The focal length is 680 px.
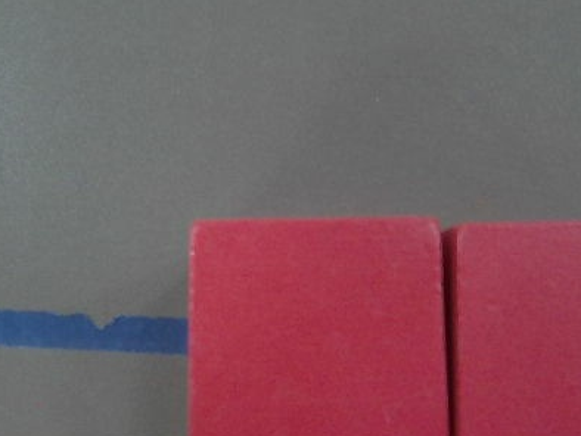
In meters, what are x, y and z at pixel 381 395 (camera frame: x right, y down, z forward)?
(0.018, 0.035, 0.135)

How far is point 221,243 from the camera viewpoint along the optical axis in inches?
5.49

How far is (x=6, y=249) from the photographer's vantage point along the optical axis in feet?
0.61

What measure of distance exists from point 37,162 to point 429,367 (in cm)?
12.1

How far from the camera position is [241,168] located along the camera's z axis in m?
0.19

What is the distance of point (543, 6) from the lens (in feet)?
0.64

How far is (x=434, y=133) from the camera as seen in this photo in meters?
0.19

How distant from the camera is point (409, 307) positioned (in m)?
0.14

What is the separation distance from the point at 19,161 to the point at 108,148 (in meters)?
0.03

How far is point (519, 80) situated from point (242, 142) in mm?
78

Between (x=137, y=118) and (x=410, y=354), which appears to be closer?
(x=410, y=354)

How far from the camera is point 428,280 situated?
0.14 meters

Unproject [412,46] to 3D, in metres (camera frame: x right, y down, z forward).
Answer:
(0.034, -0.048, 0.193)

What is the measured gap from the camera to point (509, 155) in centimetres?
18.8

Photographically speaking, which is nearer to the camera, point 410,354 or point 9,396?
point 410,354

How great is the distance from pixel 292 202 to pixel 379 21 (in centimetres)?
5.7

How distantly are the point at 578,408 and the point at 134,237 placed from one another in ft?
0.38

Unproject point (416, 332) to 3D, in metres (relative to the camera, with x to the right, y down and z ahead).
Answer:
(0.025, 0.023, 0.137)

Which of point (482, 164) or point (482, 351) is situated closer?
point (482, 351)

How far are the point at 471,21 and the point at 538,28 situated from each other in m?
0.02

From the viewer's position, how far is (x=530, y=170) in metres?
0.19
